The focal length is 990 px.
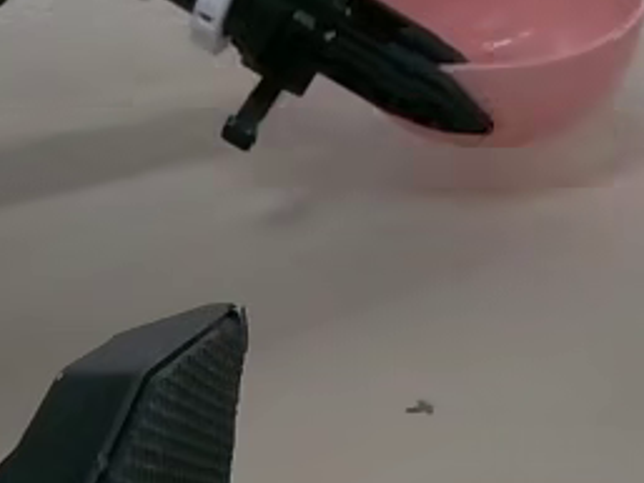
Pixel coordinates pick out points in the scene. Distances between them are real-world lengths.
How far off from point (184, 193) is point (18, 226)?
0.067m

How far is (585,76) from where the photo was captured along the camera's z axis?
1.290ft

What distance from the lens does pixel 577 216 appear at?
0.399 meters

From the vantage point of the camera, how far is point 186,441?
0.279 ft

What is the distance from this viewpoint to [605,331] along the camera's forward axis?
329 mm

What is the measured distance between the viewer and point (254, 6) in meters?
0.367

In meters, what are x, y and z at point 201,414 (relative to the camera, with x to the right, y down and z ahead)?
(-0.010, 0.015, 0.090)

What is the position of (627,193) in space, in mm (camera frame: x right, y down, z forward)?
(132, -21, 415)

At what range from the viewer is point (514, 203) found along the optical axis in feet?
1.346

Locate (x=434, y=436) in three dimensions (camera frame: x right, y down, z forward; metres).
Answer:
(0.034, 0.057, 0.289)

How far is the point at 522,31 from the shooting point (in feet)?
1.602

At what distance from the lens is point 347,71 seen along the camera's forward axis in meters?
0.384

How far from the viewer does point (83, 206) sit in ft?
1.391
